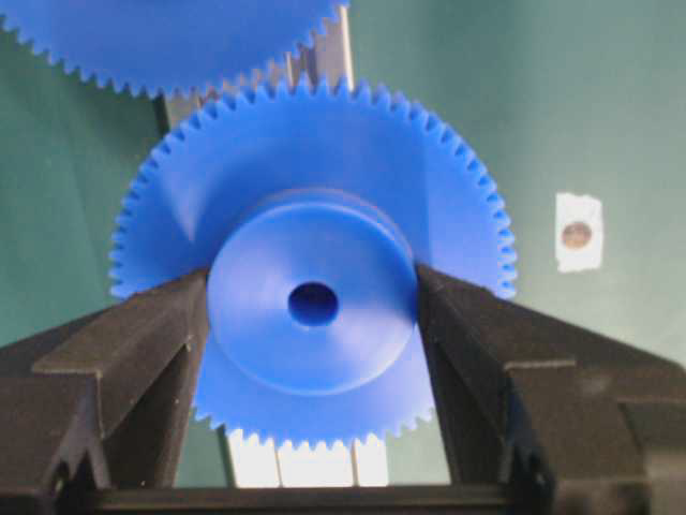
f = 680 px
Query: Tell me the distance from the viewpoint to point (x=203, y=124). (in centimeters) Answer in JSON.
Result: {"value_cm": 15.5}
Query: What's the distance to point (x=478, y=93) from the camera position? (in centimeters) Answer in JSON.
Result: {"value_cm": 24.2}
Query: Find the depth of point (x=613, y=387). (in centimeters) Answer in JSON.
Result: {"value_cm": 9.0}
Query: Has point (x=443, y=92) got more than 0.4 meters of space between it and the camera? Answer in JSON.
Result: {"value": false}
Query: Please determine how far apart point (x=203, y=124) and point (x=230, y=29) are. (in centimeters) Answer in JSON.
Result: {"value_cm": 4.7}
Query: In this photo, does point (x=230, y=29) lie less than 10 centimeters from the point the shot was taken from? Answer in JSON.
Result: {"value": false}
